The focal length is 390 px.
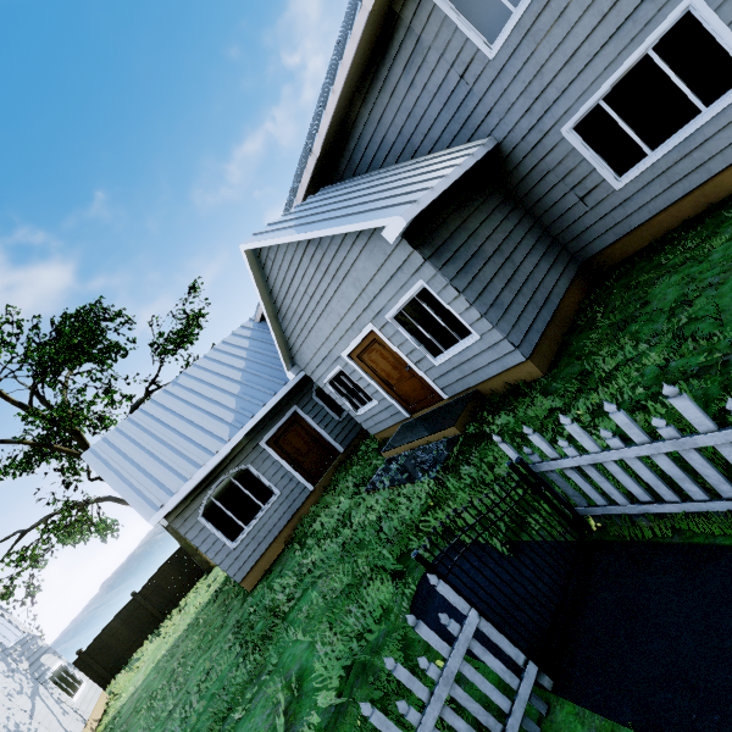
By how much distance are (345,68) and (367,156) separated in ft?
6.05

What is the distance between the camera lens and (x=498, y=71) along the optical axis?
6560mm

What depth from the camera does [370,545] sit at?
271 inches

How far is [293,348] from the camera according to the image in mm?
10676

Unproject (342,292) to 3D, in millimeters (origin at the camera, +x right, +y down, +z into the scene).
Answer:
(-486, -1477, 7852)

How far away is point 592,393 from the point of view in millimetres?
5034

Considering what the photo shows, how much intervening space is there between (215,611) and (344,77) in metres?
14.9

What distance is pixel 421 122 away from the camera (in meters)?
7.82

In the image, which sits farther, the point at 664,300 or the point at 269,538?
the point at 269,538

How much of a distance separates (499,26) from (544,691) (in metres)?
8.45

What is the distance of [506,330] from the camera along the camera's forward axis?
20.6 feet

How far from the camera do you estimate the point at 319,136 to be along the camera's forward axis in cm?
864

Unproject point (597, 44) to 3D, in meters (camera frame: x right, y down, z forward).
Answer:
(3.30, -4.60, 5.70)

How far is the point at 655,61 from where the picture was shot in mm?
5505

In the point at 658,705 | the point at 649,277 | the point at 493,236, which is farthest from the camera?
the point at 493,236

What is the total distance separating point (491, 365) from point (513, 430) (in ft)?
4.10

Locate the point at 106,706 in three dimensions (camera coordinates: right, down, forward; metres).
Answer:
(-9.97, 13.09, 14.67)

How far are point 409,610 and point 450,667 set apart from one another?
2.60 metres

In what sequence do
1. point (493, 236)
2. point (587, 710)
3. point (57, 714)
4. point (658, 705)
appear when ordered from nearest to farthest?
point (658, 705)
point (587, 710)
point (493, 236)
point (57, 714)

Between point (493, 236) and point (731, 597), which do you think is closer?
point (731, 597)

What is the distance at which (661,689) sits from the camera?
2.30 meters

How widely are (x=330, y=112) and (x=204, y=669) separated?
1264 cm

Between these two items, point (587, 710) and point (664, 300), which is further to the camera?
point (664, 300)
